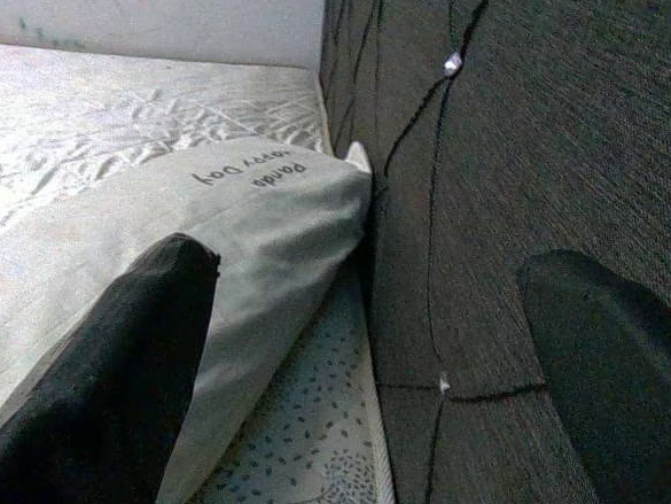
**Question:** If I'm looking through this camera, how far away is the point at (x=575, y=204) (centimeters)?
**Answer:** ~18.0 centimeters.

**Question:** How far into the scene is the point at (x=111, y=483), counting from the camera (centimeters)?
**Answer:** ~6.2 centimeters.

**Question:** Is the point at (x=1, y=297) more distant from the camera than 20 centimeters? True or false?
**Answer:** True.

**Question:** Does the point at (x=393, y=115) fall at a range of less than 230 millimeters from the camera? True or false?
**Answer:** False.

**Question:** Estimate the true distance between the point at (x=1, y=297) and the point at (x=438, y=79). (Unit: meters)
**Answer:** ~0.358 meters.

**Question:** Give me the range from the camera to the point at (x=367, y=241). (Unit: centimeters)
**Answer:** ~56.7 centimeters.

